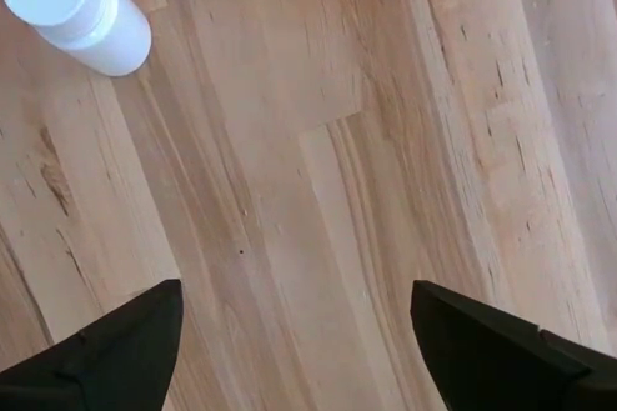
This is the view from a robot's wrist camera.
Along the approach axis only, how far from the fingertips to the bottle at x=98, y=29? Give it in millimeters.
about 90 mm
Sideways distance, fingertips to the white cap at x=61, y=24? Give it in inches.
left by 3.5 in
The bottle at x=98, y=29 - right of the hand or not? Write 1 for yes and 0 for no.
0
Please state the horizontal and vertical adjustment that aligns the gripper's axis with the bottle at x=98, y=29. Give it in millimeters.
left by 80 mm, then up by 74 mm
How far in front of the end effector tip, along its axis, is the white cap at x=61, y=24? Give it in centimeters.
about 7.6 cm
